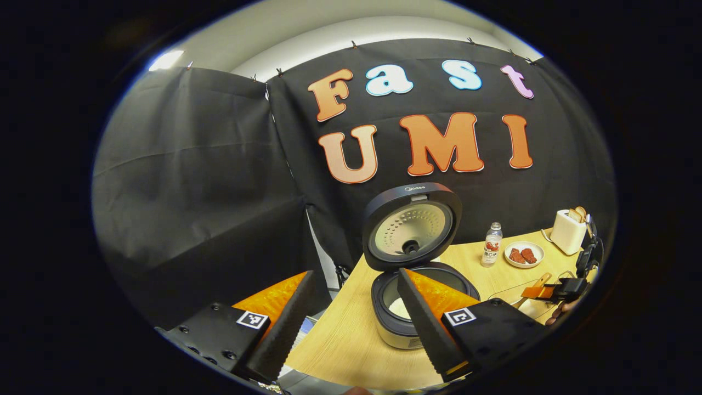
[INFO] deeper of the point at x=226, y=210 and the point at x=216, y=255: The point at x=226, y=210
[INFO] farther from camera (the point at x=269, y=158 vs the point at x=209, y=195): The point at x=269, y=158
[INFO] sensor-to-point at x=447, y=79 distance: 517 mm
